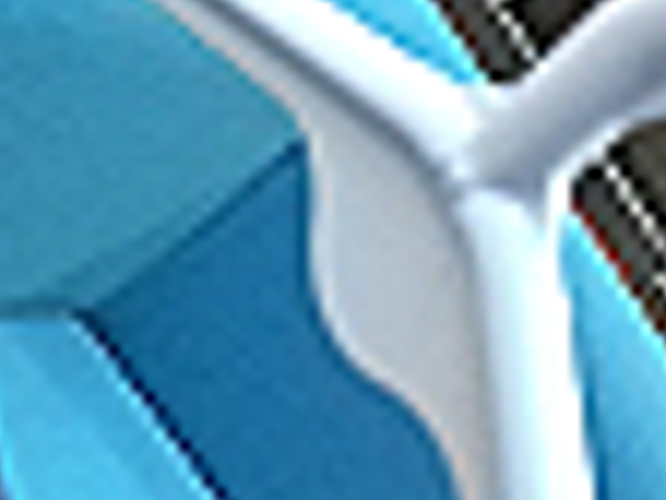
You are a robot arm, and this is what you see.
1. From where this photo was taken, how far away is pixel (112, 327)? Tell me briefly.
About 32.7 inches.
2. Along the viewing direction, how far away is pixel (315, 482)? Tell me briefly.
Around 32.3 inches.
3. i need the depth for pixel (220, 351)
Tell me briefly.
Maybe 32.0 inches.
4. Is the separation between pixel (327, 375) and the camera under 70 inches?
Yes
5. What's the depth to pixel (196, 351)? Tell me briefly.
Depth: 32.3 inches.
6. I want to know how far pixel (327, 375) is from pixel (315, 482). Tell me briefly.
Looks like 3.4 inches.
